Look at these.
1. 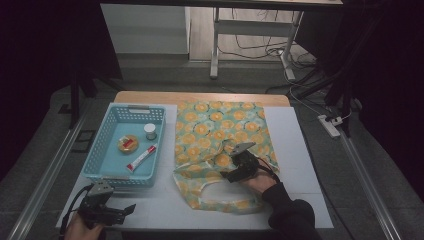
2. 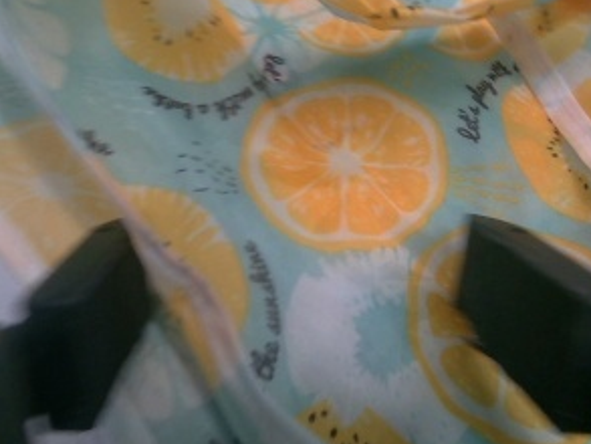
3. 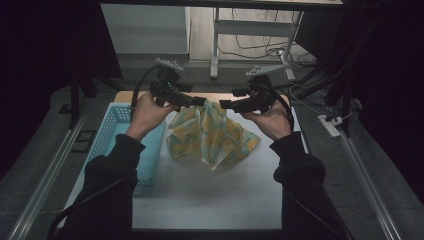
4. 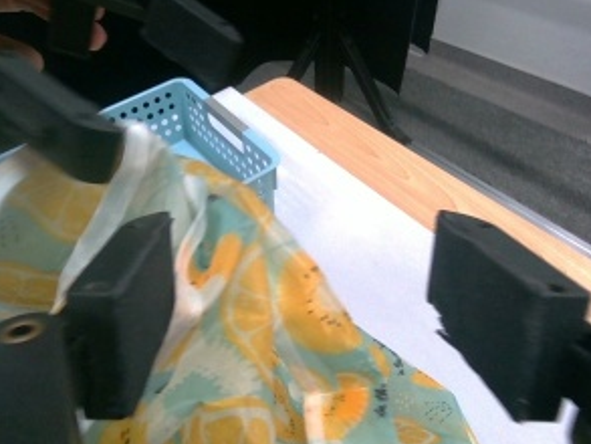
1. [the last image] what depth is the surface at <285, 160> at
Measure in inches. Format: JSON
{"answer_in": 20.7}
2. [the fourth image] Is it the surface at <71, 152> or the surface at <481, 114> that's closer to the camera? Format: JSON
{"answer": "surface at <71, 152>"}
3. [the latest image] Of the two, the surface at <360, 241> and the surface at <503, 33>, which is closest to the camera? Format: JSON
{"answer": "surface at <360, 241>"}
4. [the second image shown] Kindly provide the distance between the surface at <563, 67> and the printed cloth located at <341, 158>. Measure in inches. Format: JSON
{"answer_in": 2.9}
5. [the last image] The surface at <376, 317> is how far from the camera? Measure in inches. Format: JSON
{"answer_in": 15.1}
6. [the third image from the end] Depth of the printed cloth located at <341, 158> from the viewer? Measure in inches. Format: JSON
{"answer_in": 4.5}
